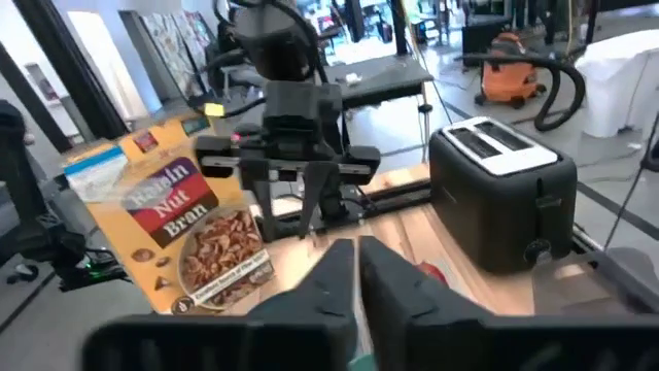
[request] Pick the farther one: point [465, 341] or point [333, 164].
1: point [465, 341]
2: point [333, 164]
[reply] 2
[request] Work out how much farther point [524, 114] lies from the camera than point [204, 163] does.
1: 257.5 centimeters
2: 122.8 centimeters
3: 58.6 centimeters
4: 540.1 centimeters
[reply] 1
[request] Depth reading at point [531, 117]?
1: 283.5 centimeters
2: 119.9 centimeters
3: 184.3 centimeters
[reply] 1
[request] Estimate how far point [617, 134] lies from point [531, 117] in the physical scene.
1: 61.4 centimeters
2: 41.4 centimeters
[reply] 1
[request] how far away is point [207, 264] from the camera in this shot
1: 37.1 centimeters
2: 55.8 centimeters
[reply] 2
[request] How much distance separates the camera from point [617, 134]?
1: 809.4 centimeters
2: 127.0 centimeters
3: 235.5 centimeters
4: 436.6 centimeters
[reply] 3
